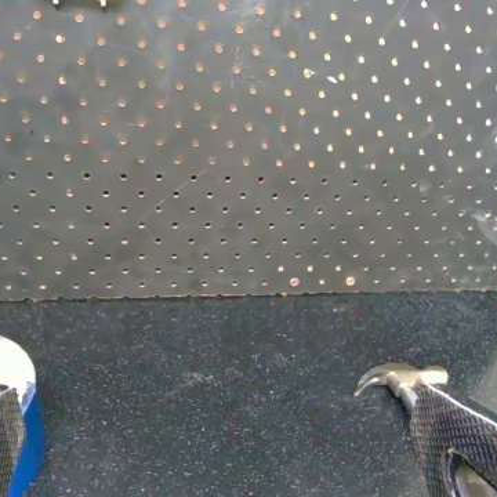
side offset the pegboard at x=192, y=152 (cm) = left by 2.3
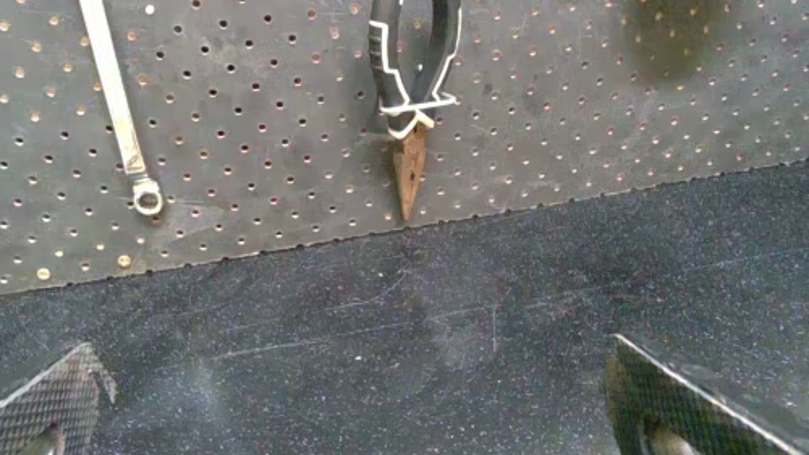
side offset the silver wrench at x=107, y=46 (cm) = left by 14.1
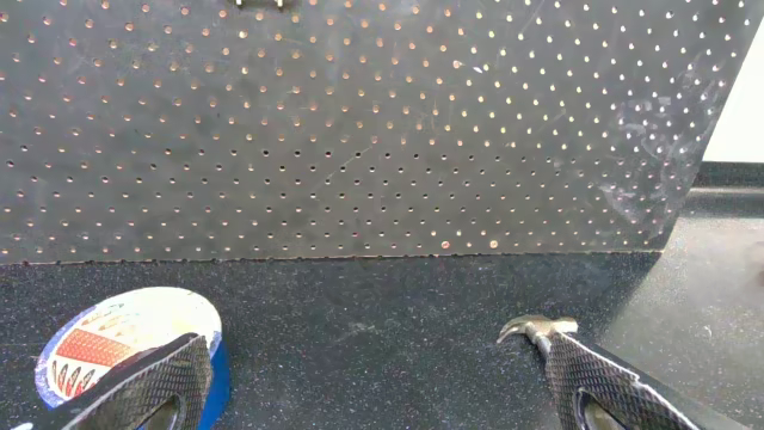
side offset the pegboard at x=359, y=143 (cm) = left by 2.1
